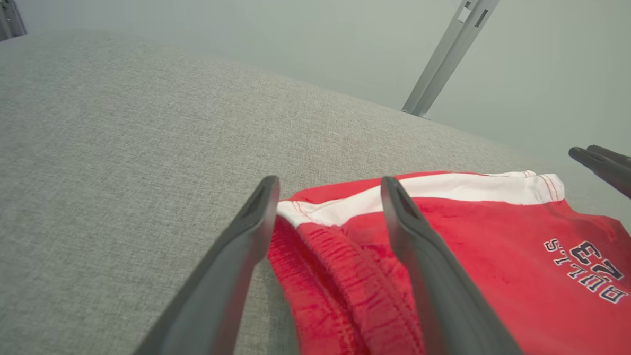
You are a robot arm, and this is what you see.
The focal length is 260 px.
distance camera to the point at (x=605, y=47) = 49.5 centimeters.
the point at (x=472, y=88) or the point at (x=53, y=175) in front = The point at (x=53, y=175).
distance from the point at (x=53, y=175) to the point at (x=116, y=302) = 8.8 centimeters.
